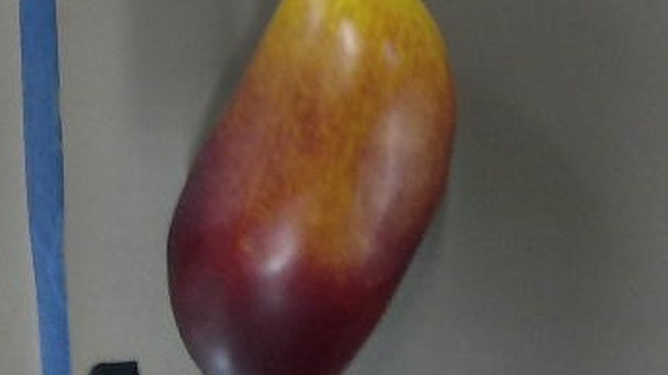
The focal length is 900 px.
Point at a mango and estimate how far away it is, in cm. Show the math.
Position in the image: (311, 180)
Opposite edges: (208, 131), (421, 240)
Apparent span = √((421 - 208)² + (240 - 131)²) = 239 px
True span ≈ 6.6 cm
Depth = focal length · true span / apparent span = 900 · 6.6 / 239 = 24.9 cm
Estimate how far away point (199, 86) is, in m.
0.28
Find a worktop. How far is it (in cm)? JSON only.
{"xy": [624, 115], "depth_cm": 27.4}
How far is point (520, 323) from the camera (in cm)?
28.4
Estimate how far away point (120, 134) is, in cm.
28.3
